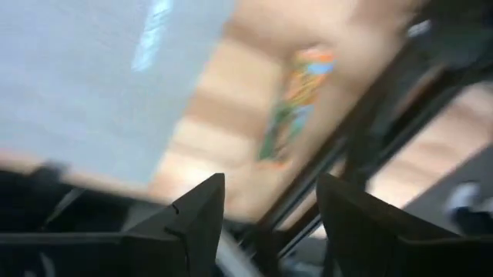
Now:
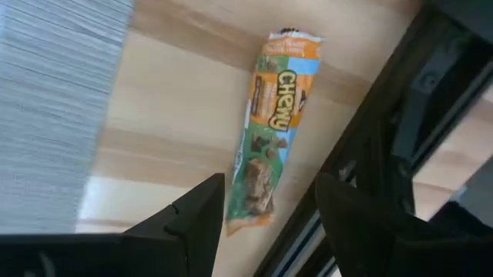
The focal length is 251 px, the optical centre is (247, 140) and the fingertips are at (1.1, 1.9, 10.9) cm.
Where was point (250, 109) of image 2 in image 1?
[281, 90]
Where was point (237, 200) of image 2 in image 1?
[266, 148]
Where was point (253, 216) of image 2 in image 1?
[276, 160]
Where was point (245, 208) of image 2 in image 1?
[271, 153]
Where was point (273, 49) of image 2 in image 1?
[300, 57]
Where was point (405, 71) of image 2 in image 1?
[388, 79]
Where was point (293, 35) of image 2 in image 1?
[312, 50]
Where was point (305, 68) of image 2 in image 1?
[316, 71]
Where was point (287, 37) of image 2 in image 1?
[309, 51]
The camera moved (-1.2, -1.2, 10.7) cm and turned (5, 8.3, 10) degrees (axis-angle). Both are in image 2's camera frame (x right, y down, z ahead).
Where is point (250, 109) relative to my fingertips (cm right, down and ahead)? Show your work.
In image 1: (281, 90)
Lens distortion: small
Corrected for the turn = (281, 90) rotated by (-5, -8.3, -10) degrees = (237, 111)
Parallax in x = 237 - 250 = -13 px
Pixels from centre = 237 - 247 = -10 px
Depth = (focal length · move right - pixels from centre · move ahead) / parallax = (251 · (-1.2) - (-10) · 10.7) / (-13) = (-301.2 - (-107)) / (-13) = -194.2 / (-13) = 14.9 cm
Right of the camera = (x - centre x) · depth / focal length = (250 - 247) · 14.9 / 251 = 0.2 cm
Down from the camera = (y - centre y) · depth / focal length = (109 - 140) · 14.9 / 251 = -1.8 cm
From the fingertips = (right, down, depth) - fingertips = (0.2, -1.8, 14.9) - (1.1, 1.9, 10.9) = (-0.9, -3.7, 4.0) cm
Between the fingers? no
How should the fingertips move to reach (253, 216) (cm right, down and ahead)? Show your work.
In image 1: (276, 160)
Lens distortion: small
Corrected for the turn = (276, 160) rotated by (-5, -8.3, -10) degrees = (245, 180)
Parallax in y = 180 - 216 = -36 px
Pixels from centre = 180 - 140 = 40 px
Depth = (focal length · move down - pixels from centre · move ahead) / parallax = (251 · (-1.2) - 40 · 10.7) / (-36) = (-301.2 - 428) / (-36) = -729.2 / (-36) = 20.3 cm
Right of the camera = (x - centre x) · depth / focal length = (253 - 247) · 20.3 / 251 = 0.5 cm
Down from the camera = (y - centre y) · depth / focal length = (216 - 140) · 20.3 / 251 = 6.1 cm
From the fingertips = (right, down, depth) - fingertips = (0.5, 6.1, 20.3) - (1.1, 1.9, 10.9) = (-0.6, 4.2, 9.4) cm
Between the fingers? no
